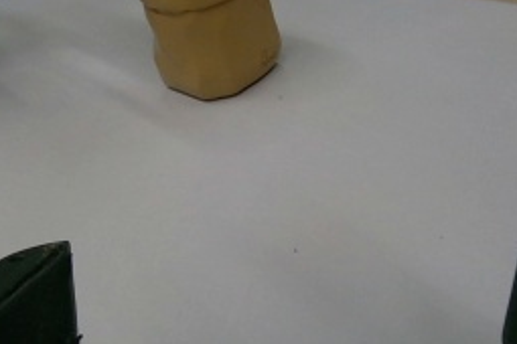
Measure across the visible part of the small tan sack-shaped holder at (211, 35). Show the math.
True size ≈ 7.6 cm
Edge pixels: (155, 45), (273, 14)
Size in the image = √((273 - 155)² + (45 - 14)²) = 122 px
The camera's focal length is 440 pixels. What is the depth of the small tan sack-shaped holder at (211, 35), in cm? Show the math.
Distance = focal length × true size / size in the image = 440 × 7.6 / 122 = 27.4 cm
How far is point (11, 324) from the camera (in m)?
0.07
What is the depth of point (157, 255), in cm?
20.0
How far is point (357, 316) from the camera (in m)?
0.16
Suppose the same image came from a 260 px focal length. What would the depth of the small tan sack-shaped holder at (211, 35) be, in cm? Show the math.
Distance = focal length × true size / size in the image = 260 × 7.6 / 122 = 16.2 cm
